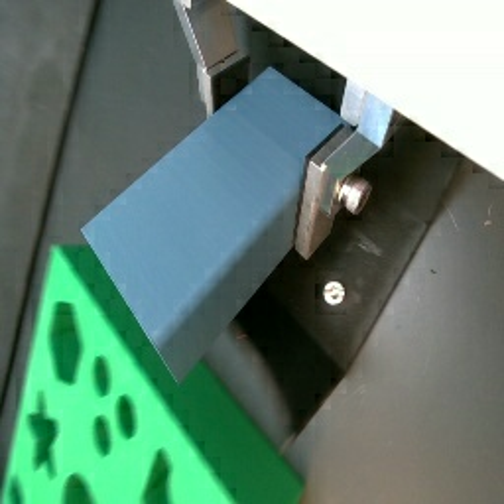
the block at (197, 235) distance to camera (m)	0.12
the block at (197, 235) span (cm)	11
